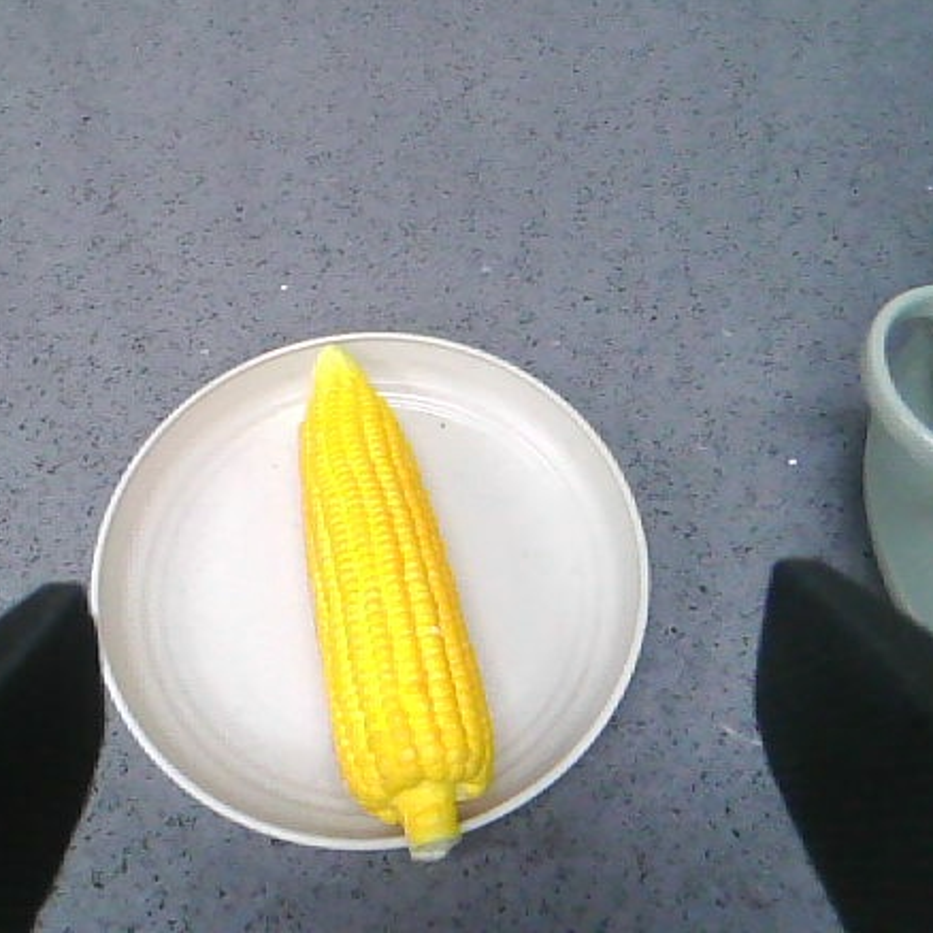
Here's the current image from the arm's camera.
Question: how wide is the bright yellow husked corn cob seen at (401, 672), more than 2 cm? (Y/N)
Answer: Y

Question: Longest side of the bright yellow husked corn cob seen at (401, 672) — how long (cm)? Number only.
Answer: 18.6

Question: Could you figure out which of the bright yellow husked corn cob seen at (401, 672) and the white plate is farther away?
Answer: white plate

